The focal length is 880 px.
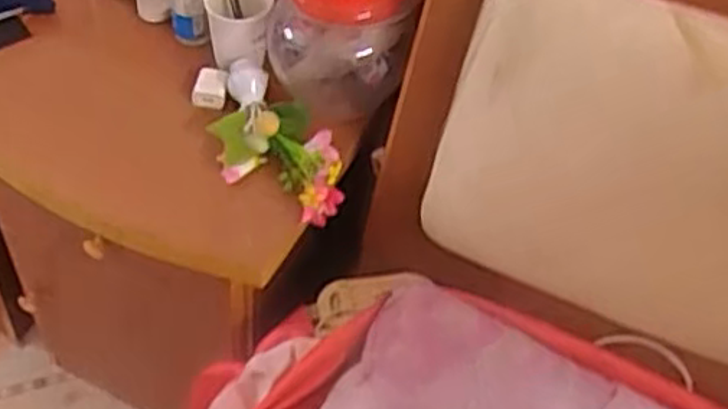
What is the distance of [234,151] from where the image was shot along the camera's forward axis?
85.6 cm

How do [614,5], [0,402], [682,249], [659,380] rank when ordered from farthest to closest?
[0,402], [659,380], [682,249], [614,5]

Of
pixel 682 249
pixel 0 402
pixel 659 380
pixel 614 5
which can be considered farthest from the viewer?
pixel 0 402

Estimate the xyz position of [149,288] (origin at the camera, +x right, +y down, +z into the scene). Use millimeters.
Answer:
(-294, 115, 1190)

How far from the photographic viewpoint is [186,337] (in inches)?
47.94

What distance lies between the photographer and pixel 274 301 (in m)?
1.031

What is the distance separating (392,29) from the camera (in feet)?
2.699

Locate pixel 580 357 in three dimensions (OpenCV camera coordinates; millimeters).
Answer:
(201, 143, 873)

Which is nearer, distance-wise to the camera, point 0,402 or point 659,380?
point 659,380

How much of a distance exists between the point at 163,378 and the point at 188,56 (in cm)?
53.3

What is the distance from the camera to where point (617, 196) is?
0.779m

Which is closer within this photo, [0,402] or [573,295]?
[573,295]

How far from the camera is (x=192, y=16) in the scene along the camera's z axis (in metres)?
0.907

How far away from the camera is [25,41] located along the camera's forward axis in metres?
0.906

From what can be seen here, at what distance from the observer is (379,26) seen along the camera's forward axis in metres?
0.803

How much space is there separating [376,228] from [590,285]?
20.6 centimetres

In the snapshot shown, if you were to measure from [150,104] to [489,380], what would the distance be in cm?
43.2

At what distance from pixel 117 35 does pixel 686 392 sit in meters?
0.686

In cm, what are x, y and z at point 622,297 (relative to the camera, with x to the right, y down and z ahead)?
(22.7, 8.1, 82.3)

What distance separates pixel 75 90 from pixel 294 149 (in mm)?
254

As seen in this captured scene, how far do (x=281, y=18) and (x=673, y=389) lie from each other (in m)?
0.505

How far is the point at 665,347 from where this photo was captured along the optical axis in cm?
84.1
